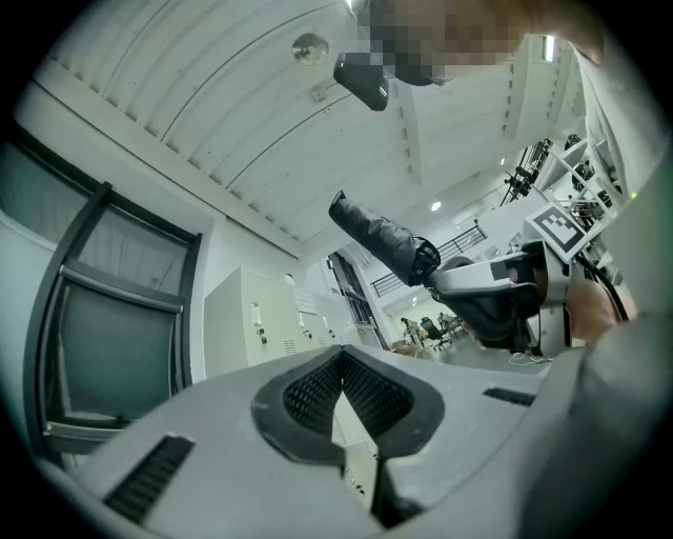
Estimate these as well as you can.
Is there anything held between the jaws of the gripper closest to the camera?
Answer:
No, the textured black jaws nearest the camera aren't holding anything.
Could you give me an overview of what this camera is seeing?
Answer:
It's a tilted fisheye view of a bright indoor room with a white ribbed ceiling, a dark-framed window and pale lockers. A gripper with black textured jaws fills the foreground, and beyond it a dark folded umbrella sticks out by another gripper-like device with a black-and-white square marker. Part of a person, with a pixelated area, shows at the top, and there is a railing and some equipment in the background.
Which object lies further away from the lens, the spot at pixel (223, 220) or the spot at pixel (314, 314)?
Answer:
spot at pixel (223, 220)
Check whether the distance from the camera to the spot at pixel (470, 237) is below 200 cm. Reply YES or NO.
Answer:
NO
hey which is further back, the spot at pixel (381, 371) or the spot at pixel (277, 346)
Answer:
spot at pixel (277, 346)
For this photo, is the umbrella located at (385, 236) or the spot at pixel (373, 188) closer to the camera?
Answer:
umbrella located at (385, 236)
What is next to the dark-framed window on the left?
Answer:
A pale metal cabinet or set of lockers stands just to the right of the window.
